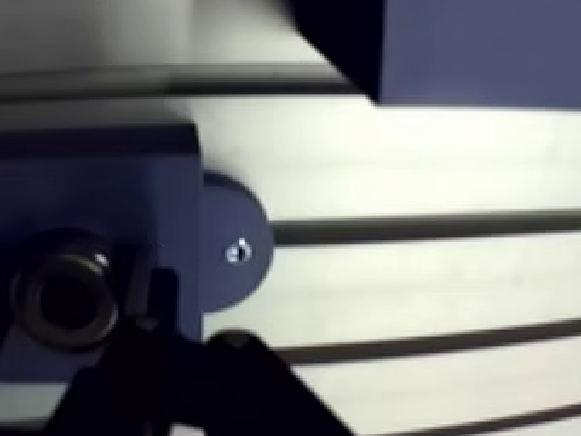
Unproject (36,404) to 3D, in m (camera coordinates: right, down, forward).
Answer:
(-0.092, 0.070, 0.222)

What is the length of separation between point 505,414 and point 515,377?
0.021 m

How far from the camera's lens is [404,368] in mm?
244

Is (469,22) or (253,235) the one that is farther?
(253,235)

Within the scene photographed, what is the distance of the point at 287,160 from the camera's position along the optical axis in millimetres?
197

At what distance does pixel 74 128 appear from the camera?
179mm

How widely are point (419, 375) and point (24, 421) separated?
5.99 inches

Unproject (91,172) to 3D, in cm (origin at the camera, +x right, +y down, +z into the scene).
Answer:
(-5.1, -1.2, 16.3)

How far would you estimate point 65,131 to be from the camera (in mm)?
177

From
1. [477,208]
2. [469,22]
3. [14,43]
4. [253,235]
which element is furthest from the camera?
[477,208]

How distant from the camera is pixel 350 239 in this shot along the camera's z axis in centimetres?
21.6

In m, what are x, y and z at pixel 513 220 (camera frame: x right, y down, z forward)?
(0.082, 0.001, 0.229)

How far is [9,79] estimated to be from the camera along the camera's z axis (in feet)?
0.577

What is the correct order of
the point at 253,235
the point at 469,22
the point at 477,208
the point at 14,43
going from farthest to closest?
the point at 477,208 → the point at 253,235 → the point at 14,43 → the point at 469,22

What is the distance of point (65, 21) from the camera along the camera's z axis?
0.545 ft

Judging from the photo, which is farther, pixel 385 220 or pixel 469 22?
pixel 385 220

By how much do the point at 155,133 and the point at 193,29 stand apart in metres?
0.031

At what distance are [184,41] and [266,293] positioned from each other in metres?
0.087

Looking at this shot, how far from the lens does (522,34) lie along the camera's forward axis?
0.389ft

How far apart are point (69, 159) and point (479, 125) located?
0.127m

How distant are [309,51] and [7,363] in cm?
13.0

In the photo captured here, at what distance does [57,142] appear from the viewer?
17.0 cm

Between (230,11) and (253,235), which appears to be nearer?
(230,11)
